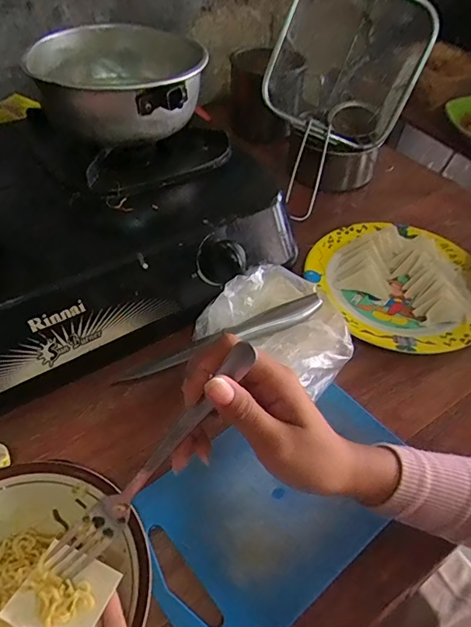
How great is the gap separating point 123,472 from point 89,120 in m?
0.348

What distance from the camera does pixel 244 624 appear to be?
1.056 feet

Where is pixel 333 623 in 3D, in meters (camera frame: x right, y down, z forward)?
(0.071, 0.227, 0.329)

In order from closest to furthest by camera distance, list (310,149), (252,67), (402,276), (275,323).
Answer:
(275,323) < (402,276) < (310,149) < (252,67)

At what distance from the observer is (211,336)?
17.95 inches

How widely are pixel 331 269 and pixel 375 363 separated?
13.5 centimetres

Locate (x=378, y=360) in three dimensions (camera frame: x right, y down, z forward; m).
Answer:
(0.149, 0.049, 0.482)

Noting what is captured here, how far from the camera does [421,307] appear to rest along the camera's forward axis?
531mm

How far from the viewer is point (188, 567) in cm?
34.3

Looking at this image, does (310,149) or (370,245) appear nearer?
(370,245)

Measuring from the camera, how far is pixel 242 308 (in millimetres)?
458

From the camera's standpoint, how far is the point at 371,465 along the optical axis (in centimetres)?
27.8

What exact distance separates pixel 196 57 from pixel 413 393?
0.437 meters

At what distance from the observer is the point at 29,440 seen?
0.416m

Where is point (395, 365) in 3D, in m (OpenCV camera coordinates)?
(0.168, 0.055, 0.481)

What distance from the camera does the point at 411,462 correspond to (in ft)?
0.961

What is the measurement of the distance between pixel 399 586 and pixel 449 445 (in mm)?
158

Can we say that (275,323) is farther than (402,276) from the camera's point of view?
No

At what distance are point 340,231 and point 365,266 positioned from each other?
7.7cm

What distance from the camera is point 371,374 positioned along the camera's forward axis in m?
0.475

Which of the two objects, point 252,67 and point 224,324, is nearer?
point 224,324

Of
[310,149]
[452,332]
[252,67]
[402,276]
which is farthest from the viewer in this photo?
[252,67]

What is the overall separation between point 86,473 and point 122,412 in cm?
9.6
